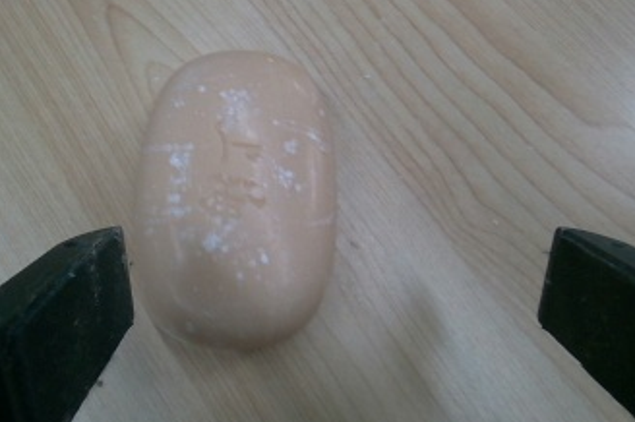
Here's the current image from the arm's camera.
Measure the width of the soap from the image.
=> ~5.4 cm
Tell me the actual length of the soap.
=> ~8.7 cm
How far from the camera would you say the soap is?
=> ~11.1 cm
